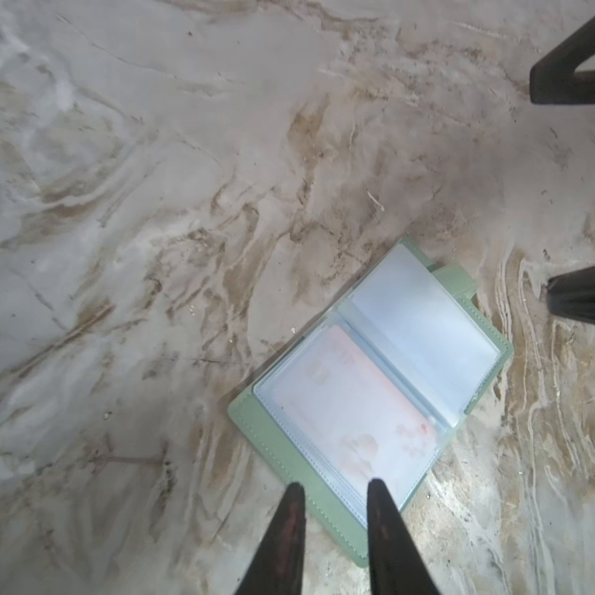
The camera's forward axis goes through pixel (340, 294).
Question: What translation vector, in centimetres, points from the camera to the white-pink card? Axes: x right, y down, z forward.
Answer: (0.7, 5.1, 18.6)

